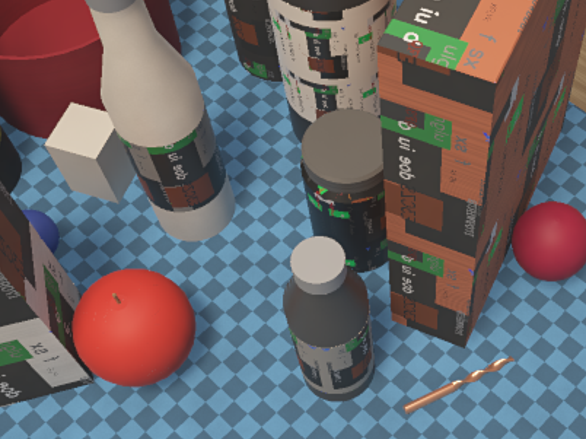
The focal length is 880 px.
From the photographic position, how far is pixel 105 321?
1.874ft

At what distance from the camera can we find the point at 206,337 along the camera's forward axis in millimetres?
636

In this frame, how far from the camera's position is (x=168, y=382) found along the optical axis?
0.621m

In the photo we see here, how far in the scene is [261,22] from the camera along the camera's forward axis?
69.7 centimetres

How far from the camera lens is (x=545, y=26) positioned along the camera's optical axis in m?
0.448

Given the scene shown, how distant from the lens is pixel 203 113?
1.958 ft

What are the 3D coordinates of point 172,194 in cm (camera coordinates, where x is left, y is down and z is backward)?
(8.2, -1.6, -63.0)

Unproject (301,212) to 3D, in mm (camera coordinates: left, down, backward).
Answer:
(-7, -5, -685)

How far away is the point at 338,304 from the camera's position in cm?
49.9

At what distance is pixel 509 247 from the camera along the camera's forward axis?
2.112ft

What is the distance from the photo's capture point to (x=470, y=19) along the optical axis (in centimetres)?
39.8

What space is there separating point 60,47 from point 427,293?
413 millimetres

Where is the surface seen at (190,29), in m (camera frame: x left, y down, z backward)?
(0.087, -0.162, -0.801)
